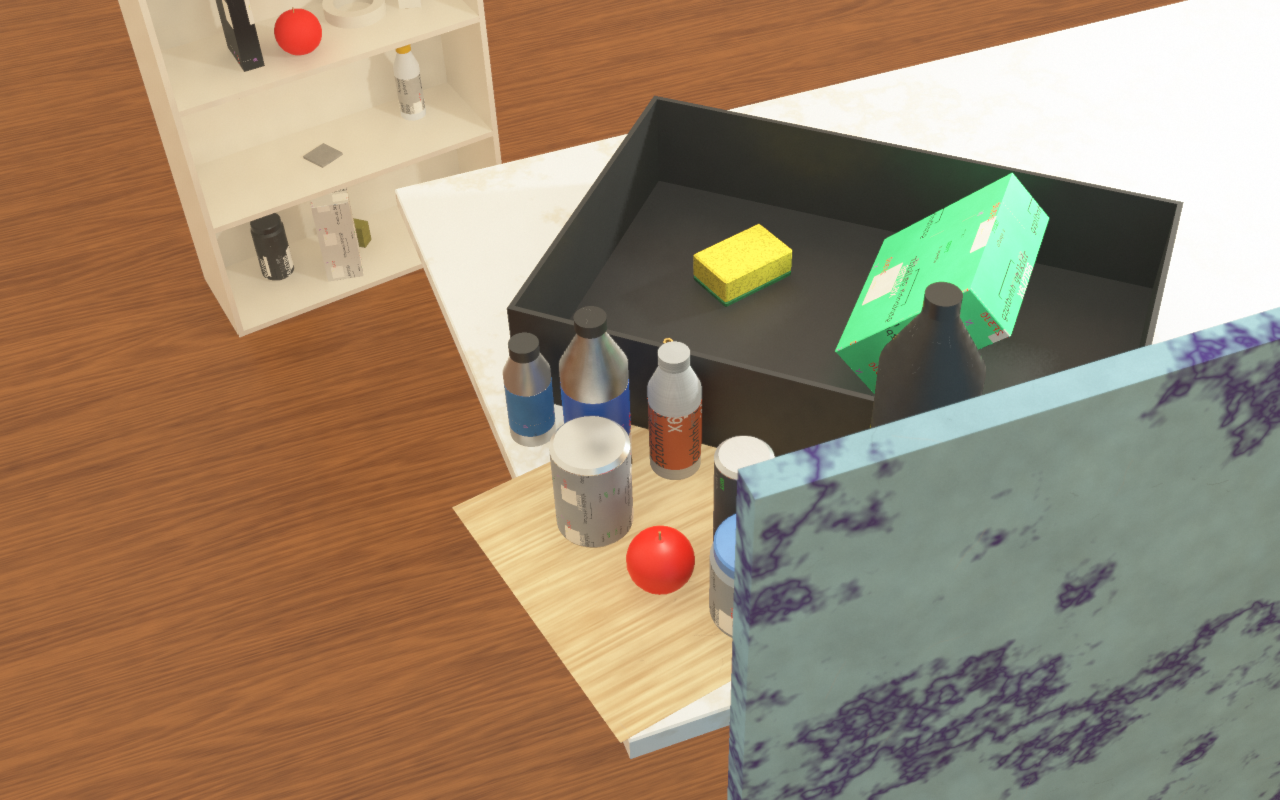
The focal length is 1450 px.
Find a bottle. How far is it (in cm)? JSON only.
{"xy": [674, 414], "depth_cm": 136.6}
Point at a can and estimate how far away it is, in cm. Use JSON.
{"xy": [592, 481], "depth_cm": 130.2}
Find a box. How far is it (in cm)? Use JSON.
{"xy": [956, 252], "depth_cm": 144.7}
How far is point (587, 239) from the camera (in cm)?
159.0
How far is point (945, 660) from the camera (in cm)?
81.5
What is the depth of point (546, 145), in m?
3.280
